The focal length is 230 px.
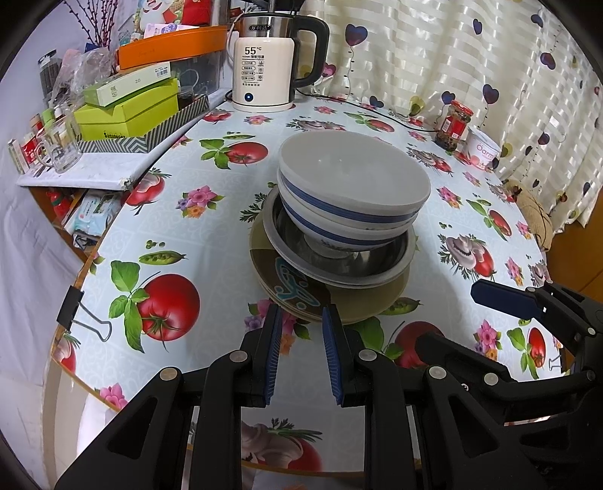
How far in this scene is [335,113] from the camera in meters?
0.479

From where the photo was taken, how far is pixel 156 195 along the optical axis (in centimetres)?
26.0

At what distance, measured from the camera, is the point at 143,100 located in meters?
0.281

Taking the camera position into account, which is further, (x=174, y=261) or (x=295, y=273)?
(x=174, y=261)

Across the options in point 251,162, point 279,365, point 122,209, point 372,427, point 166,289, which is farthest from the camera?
point 251,162

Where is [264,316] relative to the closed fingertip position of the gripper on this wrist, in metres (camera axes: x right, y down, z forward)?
(-0.031, 0.020, 0.062)

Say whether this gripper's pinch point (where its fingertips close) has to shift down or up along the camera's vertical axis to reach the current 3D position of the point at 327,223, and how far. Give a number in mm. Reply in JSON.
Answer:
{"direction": "up", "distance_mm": 52}

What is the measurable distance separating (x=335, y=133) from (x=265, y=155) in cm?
17.6

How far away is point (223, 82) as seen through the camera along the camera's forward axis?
54.5cm

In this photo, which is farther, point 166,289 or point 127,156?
point 127,156

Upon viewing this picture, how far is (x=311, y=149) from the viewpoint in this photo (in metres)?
0.167

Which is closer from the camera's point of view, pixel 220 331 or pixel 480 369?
pixel 480 369

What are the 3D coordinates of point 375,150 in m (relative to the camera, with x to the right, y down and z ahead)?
(0.063, -0.086, 0.175)

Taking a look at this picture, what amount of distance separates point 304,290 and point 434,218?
24.0 cm

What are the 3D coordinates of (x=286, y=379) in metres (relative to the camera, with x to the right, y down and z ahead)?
(-0.011, 0.100, 0.164)

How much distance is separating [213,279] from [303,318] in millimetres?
95

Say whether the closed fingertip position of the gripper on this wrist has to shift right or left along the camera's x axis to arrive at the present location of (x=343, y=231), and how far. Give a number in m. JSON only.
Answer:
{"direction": "right", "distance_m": 0.026}

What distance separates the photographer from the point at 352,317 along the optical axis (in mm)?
165

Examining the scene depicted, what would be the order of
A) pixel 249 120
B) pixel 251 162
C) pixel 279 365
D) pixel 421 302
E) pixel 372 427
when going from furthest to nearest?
1. pixel 249 120
2. pixel 251 162
3. pixel 421 302
4. pixel 279 365
5. pixel 372 427

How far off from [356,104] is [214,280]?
606mm

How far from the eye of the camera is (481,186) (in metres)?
0.398

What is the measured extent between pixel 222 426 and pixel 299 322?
148 millimetres

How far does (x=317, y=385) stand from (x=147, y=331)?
0.156m

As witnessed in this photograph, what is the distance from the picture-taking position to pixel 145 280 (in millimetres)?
194

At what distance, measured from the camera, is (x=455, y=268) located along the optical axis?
0.810 ft

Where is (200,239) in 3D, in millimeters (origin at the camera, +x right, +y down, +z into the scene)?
(-105, -14, 229)

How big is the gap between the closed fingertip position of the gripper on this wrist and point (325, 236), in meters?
0.050
